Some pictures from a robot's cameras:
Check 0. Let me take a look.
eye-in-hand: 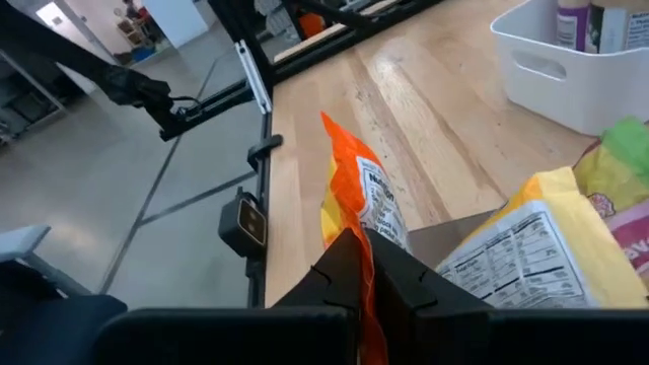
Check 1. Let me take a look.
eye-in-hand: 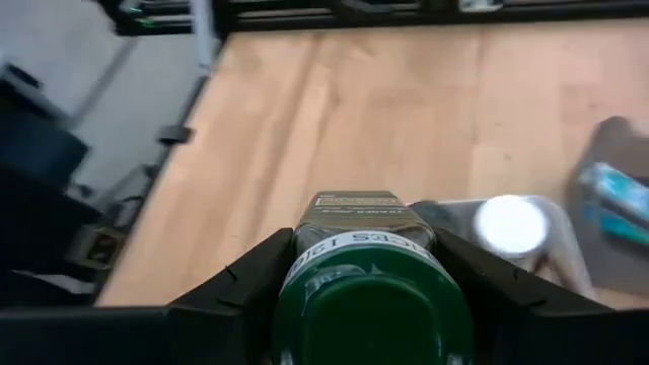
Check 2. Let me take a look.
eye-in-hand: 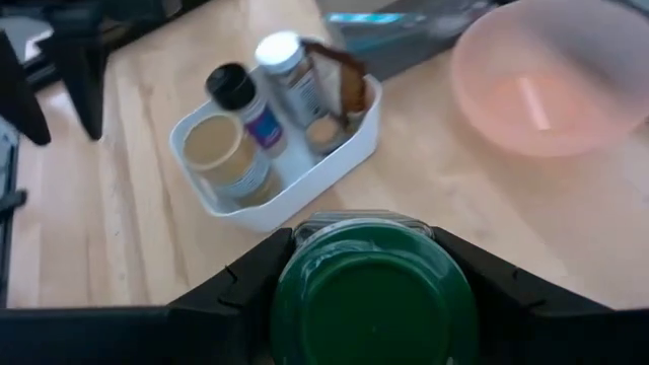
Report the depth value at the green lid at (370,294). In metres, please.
0.07 m
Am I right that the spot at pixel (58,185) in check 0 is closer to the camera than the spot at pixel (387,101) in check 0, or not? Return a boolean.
false
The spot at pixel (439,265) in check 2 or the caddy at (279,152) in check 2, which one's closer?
the spot at pixel (439,265) in check 2
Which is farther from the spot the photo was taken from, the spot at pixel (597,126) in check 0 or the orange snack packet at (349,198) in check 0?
the spot at pixel (597,126) in check 0
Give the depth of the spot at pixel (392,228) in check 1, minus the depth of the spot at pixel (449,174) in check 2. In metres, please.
-0.25 m
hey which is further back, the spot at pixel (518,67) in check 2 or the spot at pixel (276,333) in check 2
the spot at pixel (518,67) in check 2
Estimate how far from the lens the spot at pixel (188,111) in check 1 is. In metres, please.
0.54 m
